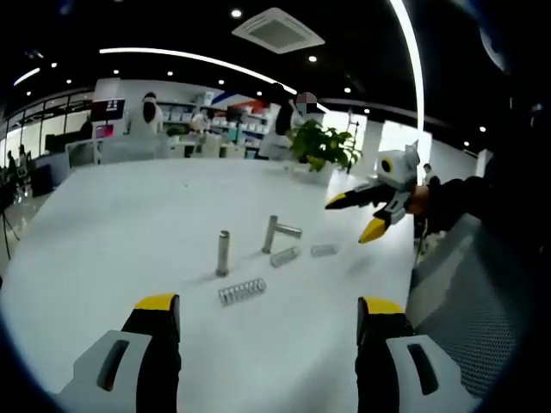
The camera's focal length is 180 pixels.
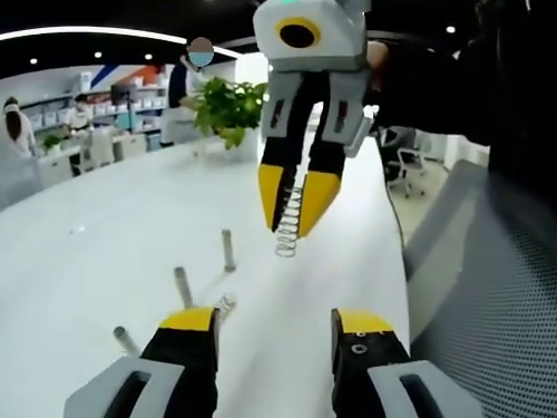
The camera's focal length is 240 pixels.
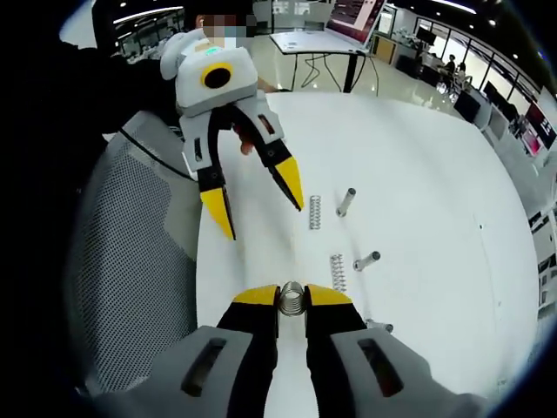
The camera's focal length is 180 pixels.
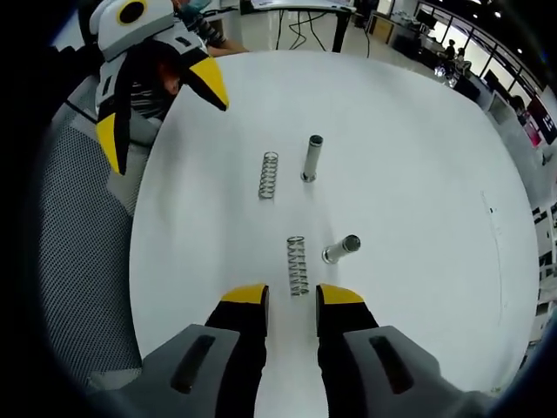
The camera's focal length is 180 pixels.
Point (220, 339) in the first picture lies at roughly 5.0 inches from the camera.
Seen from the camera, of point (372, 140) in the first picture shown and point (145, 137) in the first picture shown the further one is point (372, 140) in the first picture shown.
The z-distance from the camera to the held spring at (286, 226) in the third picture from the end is 6.9 inches.
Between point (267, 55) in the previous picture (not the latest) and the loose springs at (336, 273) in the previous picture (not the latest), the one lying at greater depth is point (267, 55) in the previous picture (not the latest).
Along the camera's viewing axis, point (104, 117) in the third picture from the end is 131.9 inches out.
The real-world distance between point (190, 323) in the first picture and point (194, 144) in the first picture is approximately 118.2 inches.
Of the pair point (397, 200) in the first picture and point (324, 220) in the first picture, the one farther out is point (324, 220) in the first picture.
